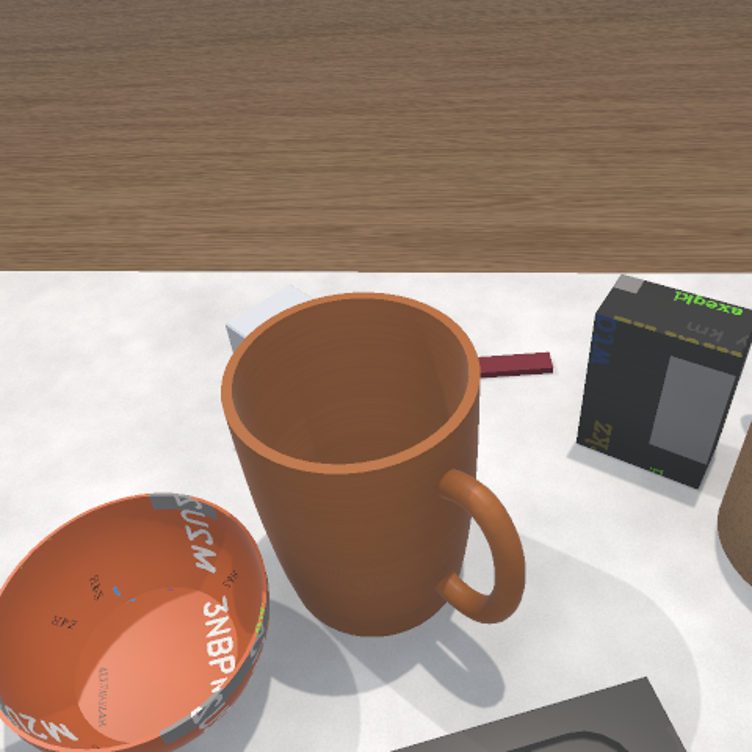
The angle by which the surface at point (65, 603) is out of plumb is 31°.
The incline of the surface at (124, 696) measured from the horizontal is 0°.
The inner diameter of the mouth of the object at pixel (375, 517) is 7.9 cm.
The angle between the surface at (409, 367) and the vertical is 1°.
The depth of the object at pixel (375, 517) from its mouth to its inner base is 10.7 cm.
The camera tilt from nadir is 46°.
